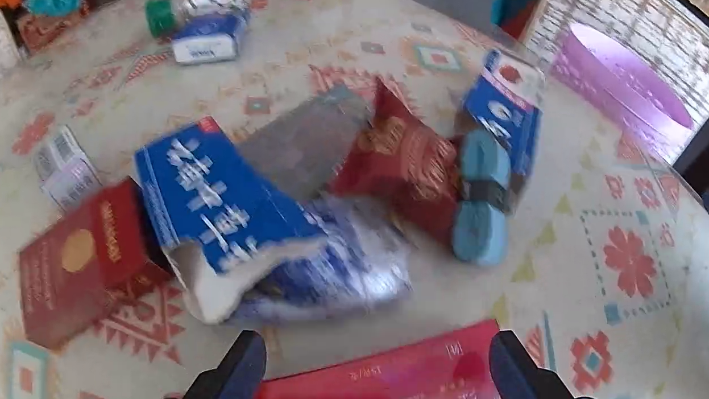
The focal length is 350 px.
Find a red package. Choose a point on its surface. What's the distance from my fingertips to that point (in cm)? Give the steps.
Where the fingertips would meet: at (378, 333), depth ≈ 13.1 cm
Red package: at (401, 162), depth ≈ 14.8 cm
Ahead = object depth − fingertip depth = 14.8 − 13.1 = 1.7 cm
Right of the fingertips ≈ 1.0 cm
Down from the fingertips ≈ -6.9 cm
Total distance = √(ahead² + right² + down²) = √(1.7² + 1.0² + (-6.9)²) = 7.2 cm
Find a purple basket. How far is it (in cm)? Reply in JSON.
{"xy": [593, 65], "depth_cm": 28.6}
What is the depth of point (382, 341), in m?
0.149
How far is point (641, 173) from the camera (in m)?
0.240
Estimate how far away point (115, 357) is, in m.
0.125
